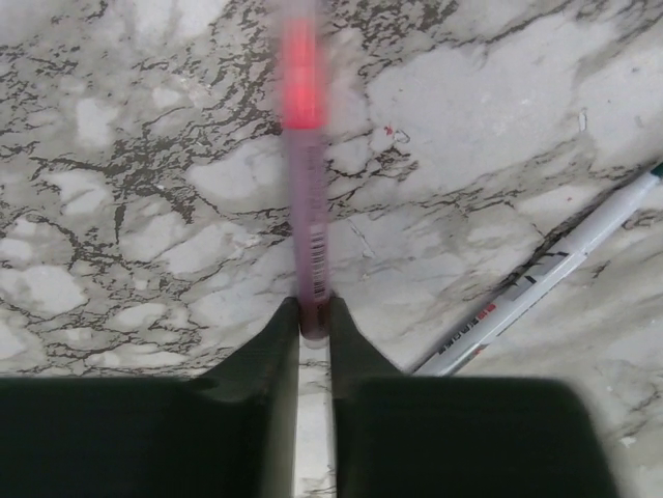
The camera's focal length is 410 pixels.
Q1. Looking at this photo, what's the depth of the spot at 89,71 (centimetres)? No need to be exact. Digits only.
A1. 11

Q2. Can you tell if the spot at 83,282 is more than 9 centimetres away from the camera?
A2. Yes.

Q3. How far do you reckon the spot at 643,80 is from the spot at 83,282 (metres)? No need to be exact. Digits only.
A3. 0.19

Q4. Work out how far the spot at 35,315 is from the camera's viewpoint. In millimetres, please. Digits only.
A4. 155

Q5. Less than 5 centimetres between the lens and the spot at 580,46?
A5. No.

